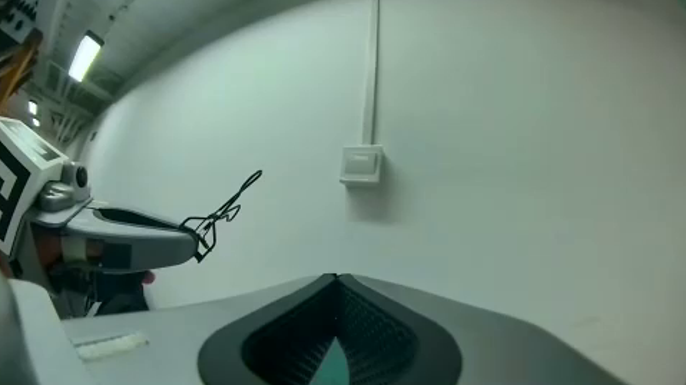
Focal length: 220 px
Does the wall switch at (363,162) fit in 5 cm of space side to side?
nope

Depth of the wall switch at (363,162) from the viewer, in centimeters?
44.5 cm

